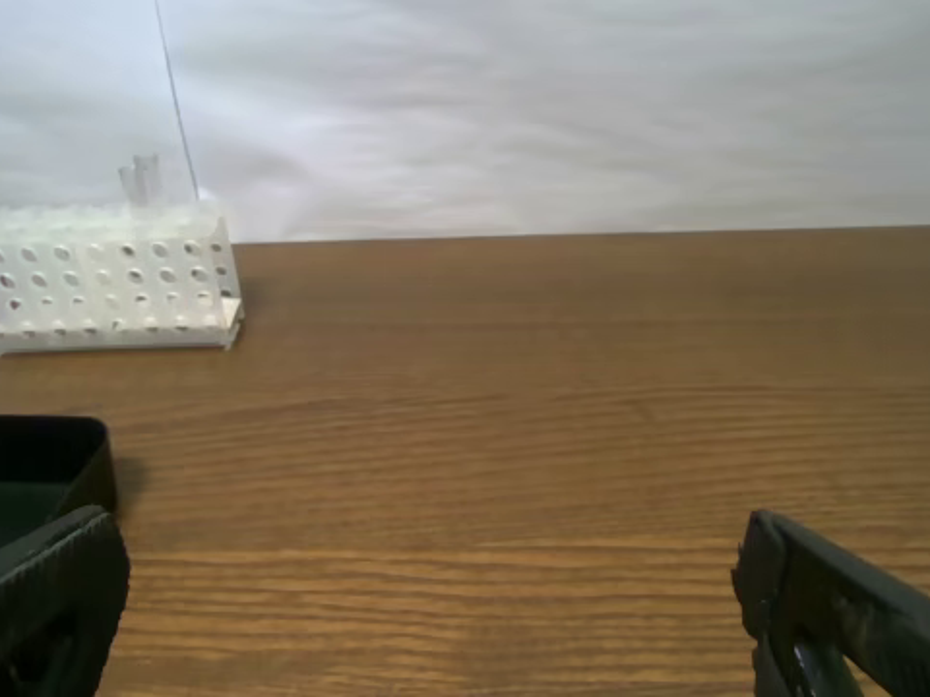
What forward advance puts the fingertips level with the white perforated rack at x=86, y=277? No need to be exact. It's 31cm.
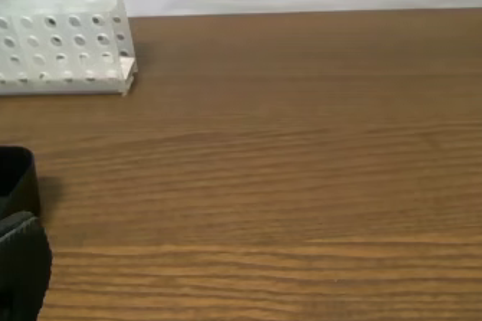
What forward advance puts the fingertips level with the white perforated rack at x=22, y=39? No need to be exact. It's 31cm.
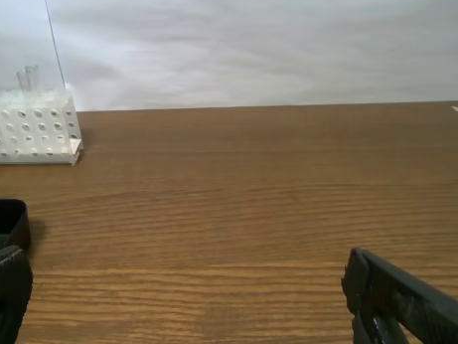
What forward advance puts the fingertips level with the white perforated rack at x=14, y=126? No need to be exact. It's 31cm.
